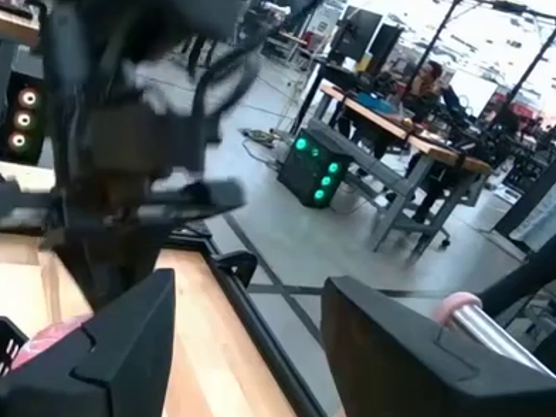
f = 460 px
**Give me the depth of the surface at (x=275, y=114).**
Approx. 538.9 centimetres.

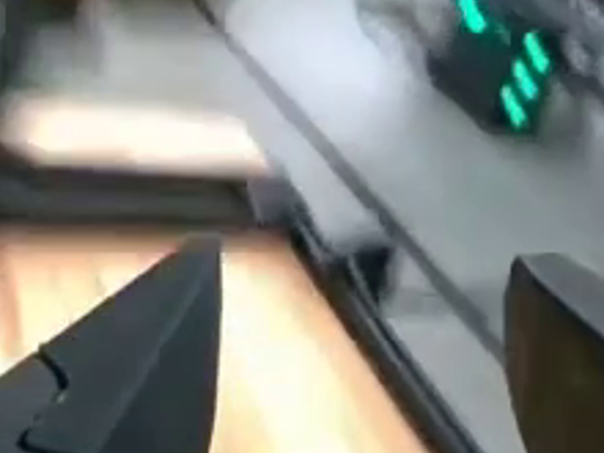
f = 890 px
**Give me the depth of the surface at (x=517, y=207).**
Approx. 303.8 centimetres.

